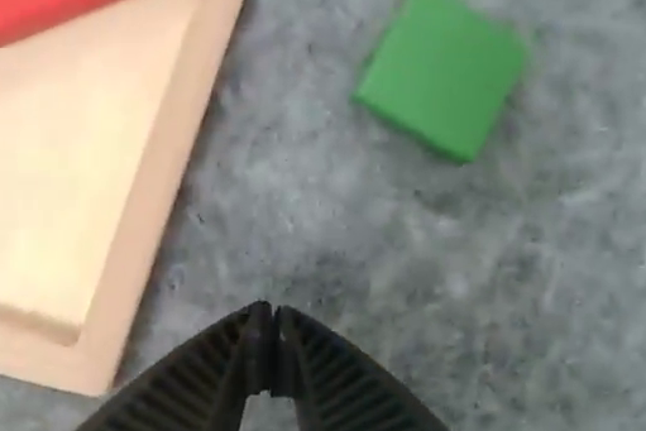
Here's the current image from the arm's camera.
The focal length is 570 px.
Q: Assuming the axes x right, y down, z forward, what is the location of the green square in cm relative to the camera?
A: (3.3, -4.2, 14.8)
